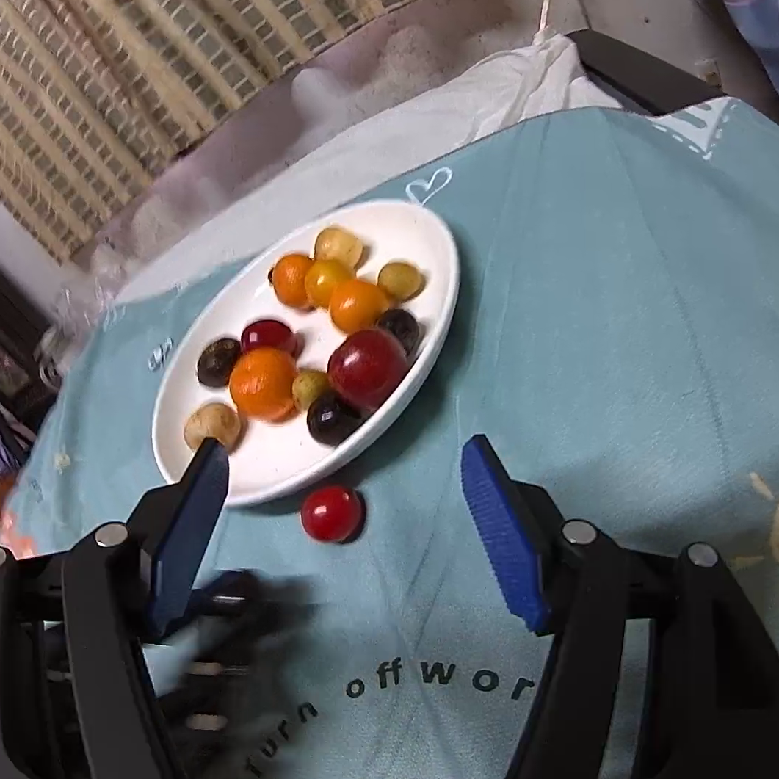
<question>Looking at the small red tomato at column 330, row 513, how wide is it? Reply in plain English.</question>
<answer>I'd say 32mm.</answer>
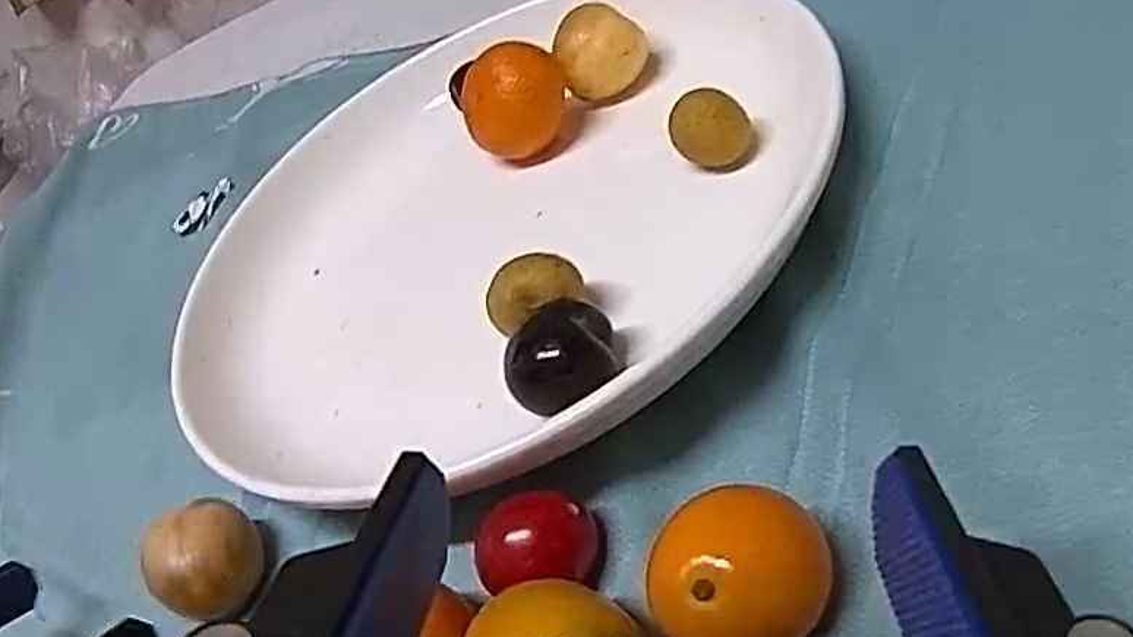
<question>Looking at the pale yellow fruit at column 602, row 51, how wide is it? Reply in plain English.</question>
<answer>I'd say 36mm.</answer>
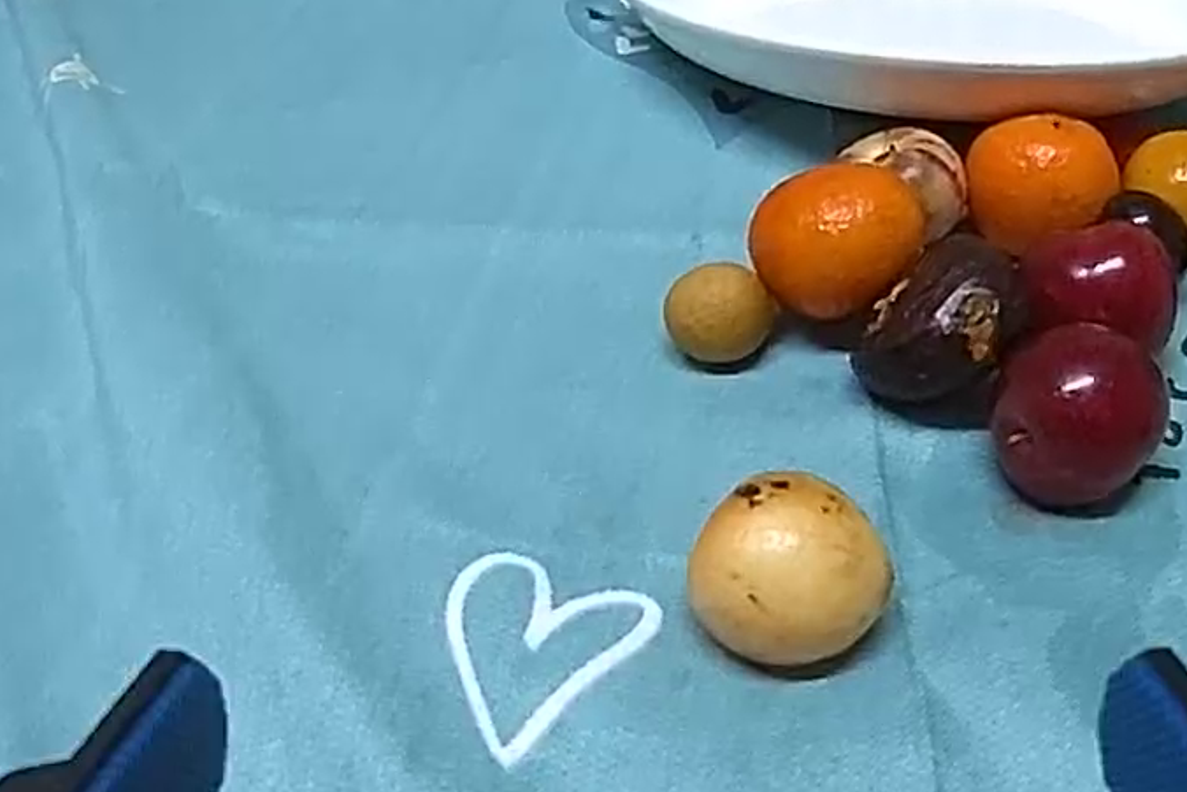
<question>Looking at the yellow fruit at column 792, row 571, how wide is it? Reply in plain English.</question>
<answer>I'd say 36mm.</answer>
